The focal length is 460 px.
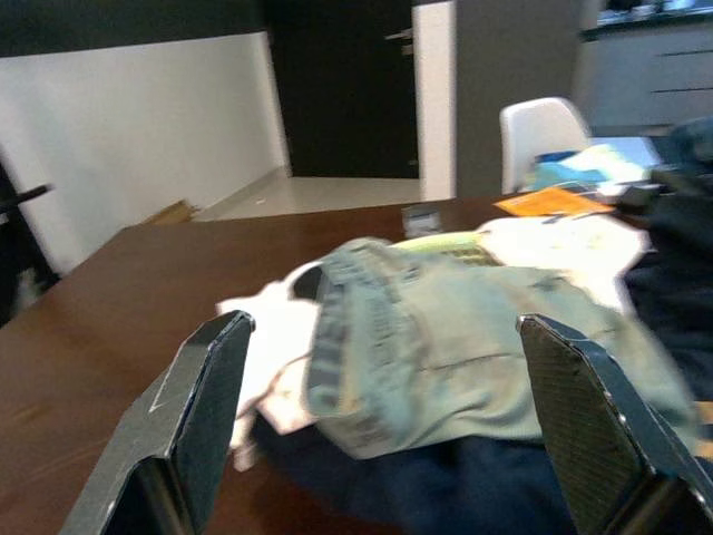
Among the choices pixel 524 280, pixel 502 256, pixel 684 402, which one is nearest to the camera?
pixel 684 402

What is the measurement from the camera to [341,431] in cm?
23.0

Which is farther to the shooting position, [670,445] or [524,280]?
[524,280]

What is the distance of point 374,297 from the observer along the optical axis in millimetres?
303

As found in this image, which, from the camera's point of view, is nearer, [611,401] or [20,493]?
[611,401]

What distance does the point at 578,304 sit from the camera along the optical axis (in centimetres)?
28.0

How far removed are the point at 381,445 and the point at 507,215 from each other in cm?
56.4

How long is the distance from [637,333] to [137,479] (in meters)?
0.268

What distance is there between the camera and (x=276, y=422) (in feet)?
0.847

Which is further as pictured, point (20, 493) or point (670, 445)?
point (20, 493)

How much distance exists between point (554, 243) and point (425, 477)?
29.1 centimetres

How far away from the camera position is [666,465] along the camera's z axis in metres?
0.065

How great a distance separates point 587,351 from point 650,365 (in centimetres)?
19.0

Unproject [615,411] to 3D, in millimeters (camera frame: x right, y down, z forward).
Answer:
(41, 23, 73)

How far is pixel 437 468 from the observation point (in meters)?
0.219

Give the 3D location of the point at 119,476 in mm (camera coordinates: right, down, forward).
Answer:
(-33, 29, 64)

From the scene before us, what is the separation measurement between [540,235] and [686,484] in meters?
0.409

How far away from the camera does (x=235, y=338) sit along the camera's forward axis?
9.9 centimetres

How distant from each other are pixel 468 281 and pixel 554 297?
0.177ft

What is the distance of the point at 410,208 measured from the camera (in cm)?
78.4

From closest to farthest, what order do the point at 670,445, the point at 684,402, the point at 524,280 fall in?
the point at 670,445 < the point at 684,402 < the point at 524,280

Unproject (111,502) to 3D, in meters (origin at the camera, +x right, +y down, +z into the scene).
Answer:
(-0.033, 0.031, 0.061)

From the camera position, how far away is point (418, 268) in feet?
1.096
